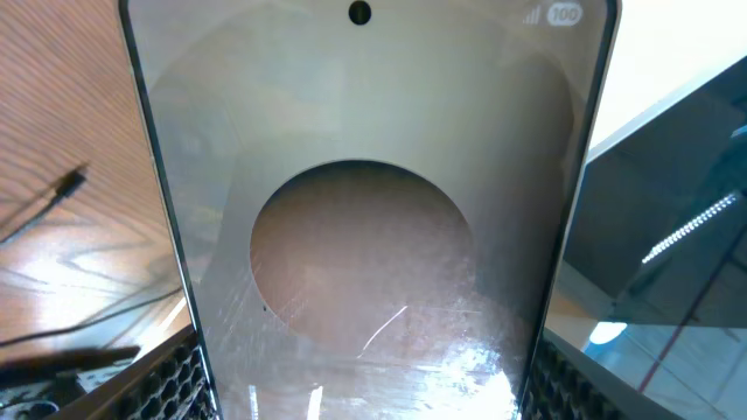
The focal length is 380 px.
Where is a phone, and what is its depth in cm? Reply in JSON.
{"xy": [369, 126], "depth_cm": 7.1}
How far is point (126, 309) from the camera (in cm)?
57.0
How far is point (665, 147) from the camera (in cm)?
83.0
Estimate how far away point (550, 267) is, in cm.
8.2
